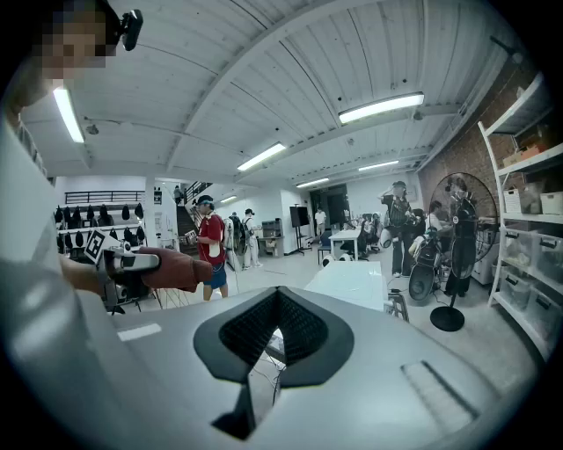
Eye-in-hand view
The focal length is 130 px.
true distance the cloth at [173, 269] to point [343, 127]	3.03 metres
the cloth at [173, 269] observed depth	0.20 metres
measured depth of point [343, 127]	2.10 metres
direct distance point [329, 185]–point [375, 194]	1.88 metres
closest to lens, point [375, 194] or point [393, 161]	Point [393, 161]
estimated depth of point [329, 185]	5.07 metres
